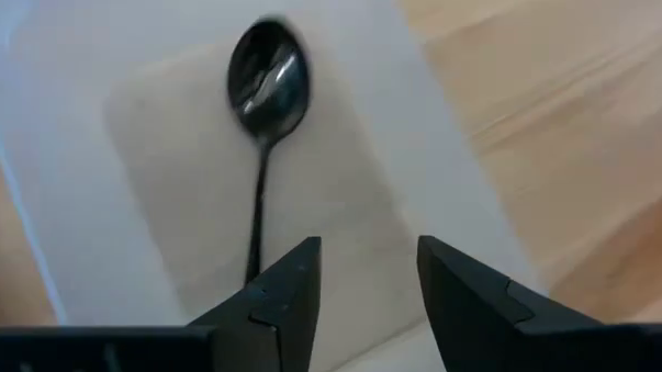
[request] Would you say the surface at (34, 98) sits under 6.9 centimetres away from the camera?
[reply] no
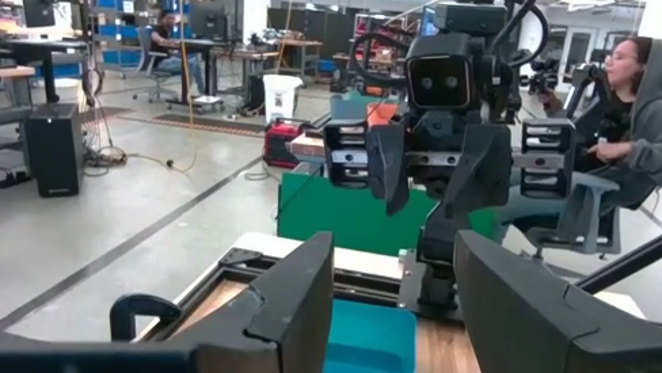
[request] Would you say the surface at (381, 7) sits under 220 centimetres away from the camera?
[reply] no
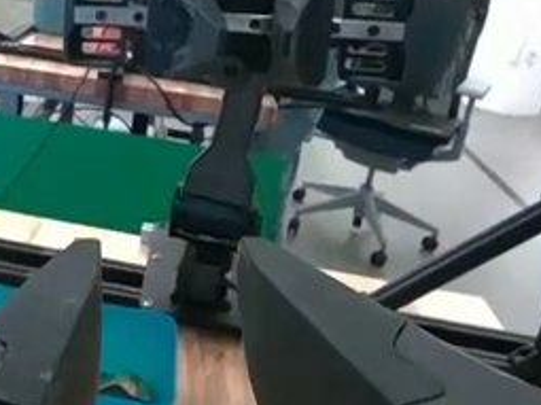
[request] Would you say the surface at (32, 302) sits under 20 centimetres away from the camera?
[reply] yes
